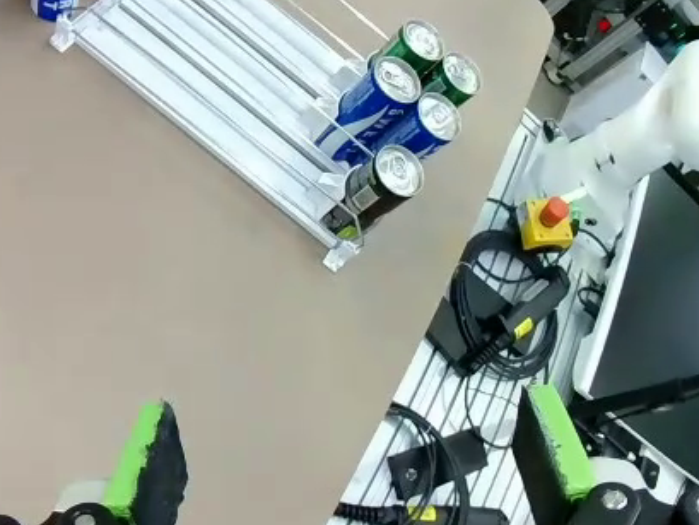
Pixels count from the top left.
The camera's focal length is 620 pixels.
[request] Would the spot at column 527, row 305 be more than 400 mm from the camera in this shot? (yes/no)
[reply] Yes
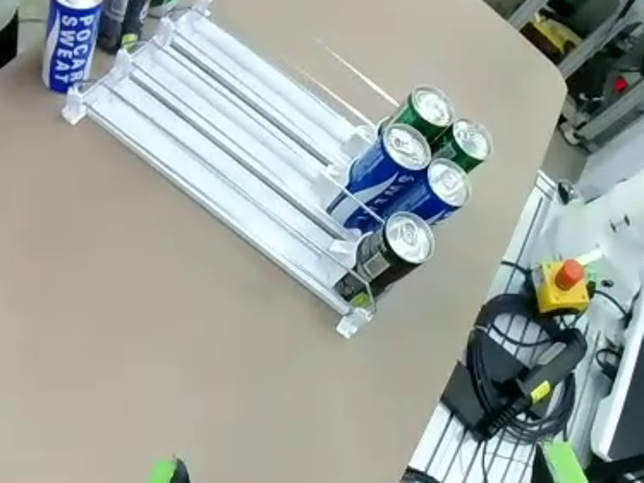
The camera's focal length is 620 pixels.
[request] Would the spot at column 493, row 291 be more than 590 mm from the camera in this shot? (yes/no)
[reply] Yes
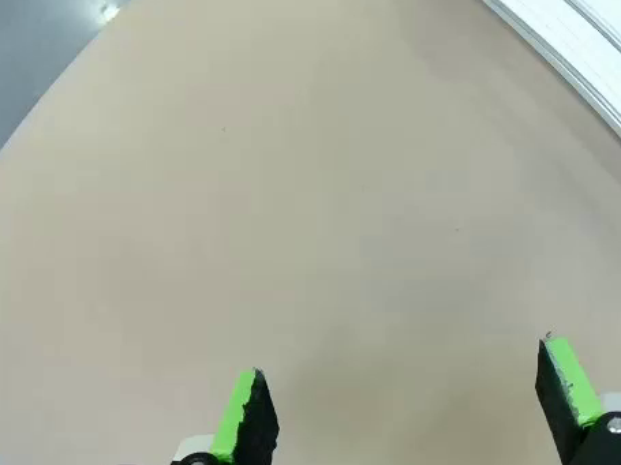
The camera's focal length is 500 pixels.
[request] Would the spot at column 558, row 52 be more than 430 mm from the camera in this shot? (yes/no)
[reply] No
